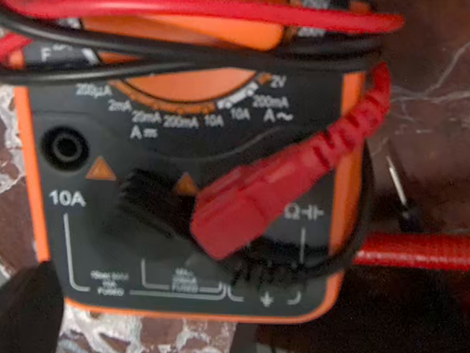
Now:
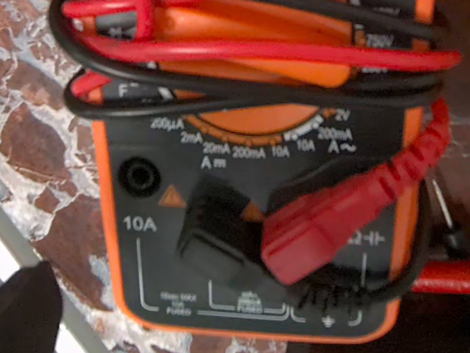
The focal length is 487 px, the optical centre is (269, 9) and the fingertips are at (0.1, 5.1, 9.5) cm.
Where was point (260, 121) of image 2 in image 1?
[192, 87]
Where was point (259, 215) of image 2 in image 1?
[193, 188]
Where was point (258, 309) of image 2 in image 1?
[194, 288]
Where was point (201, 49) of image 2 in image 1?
[123, 5]
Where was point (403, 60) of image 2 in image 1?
[339, 21]
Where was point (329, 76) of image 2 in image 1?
[260, 36]
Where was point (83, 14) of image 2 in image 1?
out of view
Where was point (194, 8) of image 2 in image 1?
out of view
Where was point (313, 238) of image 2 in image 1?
[246, 211]
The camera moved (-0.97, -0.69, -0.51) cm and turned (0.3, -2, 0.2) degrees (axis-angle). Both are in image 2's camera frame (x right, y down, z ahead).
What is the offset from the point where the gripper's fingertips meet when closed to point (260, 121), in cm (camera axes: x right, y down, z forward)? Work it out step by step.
In image 1: (192, 87)
Lens distortion: small
Corrected for the turn = (192, 87) rotated by (-0.3, 2, -0.2) degrees = (210, 89)
Shift in x = 210 - 260 = -50 px
Pixels from centre = 210 - 269 = -59 px
Depth = (focal length * move right - pixels from centre * move ahead) / shift = (487 * (-0.97) - (-59) * (-0.51)) / (-50) = (-472.39 - 30.09) / (-50) = -502.48 / (-50) = 10.0 cm
Right of the camera ≈ -0.2 cm
Down from the camera ≈ 2.1 cm
From the fingertips = (right, down, depth) - fingertips = (-0.2, 2.1, 10.0) - (0.1, 5.1, 9.5) = (-0.3, -3.0, 0.5) cm
Between the fingers? no
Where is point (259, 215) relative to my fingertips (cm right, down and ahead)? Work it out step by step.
In image 1: (193, 188)
Lens distortion: small
Corrected for the turn = (193, 188) rotated by (-0.3, 2, -0.2) degrees = (211, 190)
Shift in x = 211 - 259 = -48 px
Pixels from centre = 211 - 269 = -58 px
Depth = (focal length * move right - pixels from centre * move ahead) / shift = (487 * (-0.97) - (-58) * (-0.51)) / (-48) = (-472.39 - 29.58) / (-48) = -501.97 / (-48) = 10.5 cm
Right of the camera ≈ -0.2 cm
Down from the camera ≈ 4.1 cm
From the fingertips = (right, down, depth) - fingertips = (-0.2, 4.1, 10.5) - (0.1, 5.1, 9.5) = (-0.3, -1.0, 1.0) cm
Between the fingers? maybe
